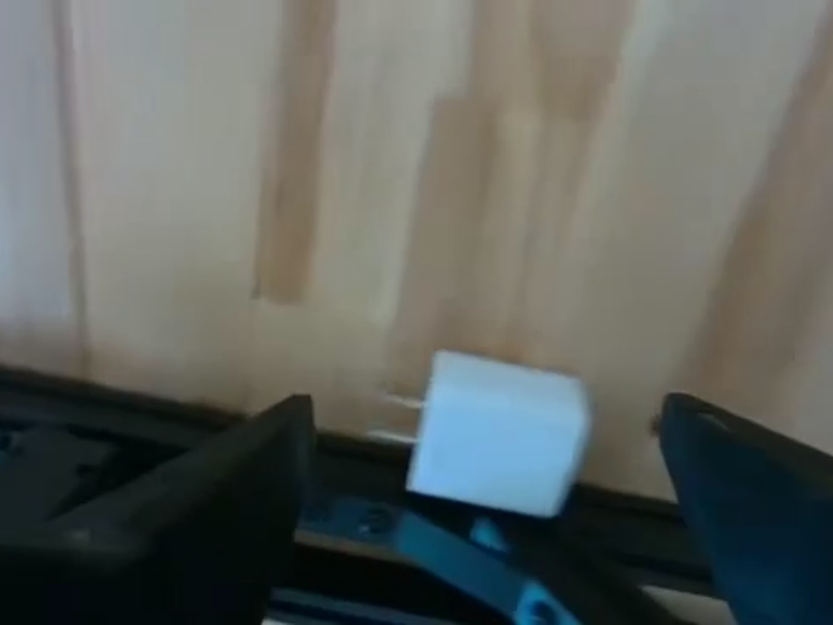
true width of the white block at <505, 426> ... 4 centimeters.
